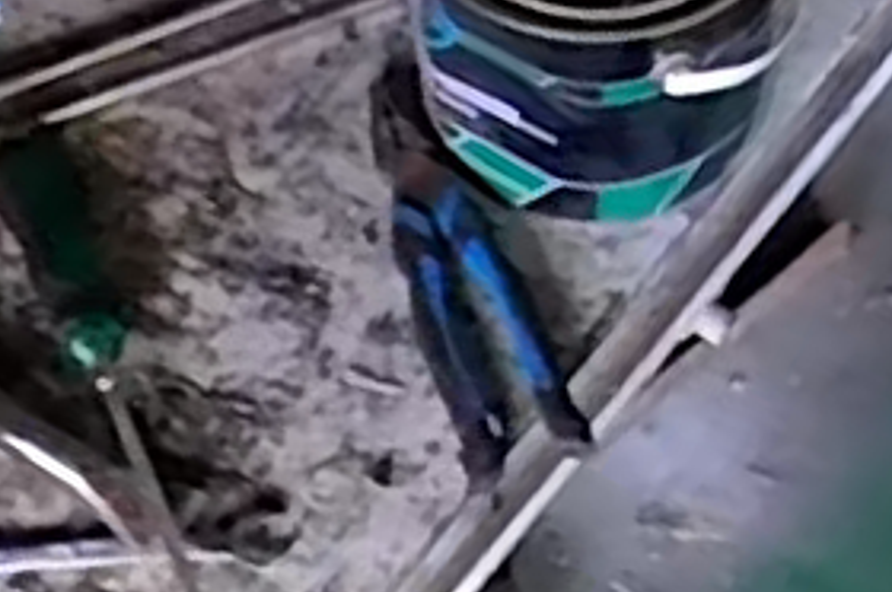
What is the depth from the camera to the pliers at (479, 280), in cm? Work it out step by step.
Opposite edges: (397, 53), (564, 444)
Real size across the view ≈ 18.6 cm
Size in the image = √((564 − 397)² + (444 − 53)²) = 425 px
Focal length ≈ 1800 px
Distance from the camera = focal length × real size ÷ size in the image = 1800 × 18.6 ÷ 425 = 78.8 cm
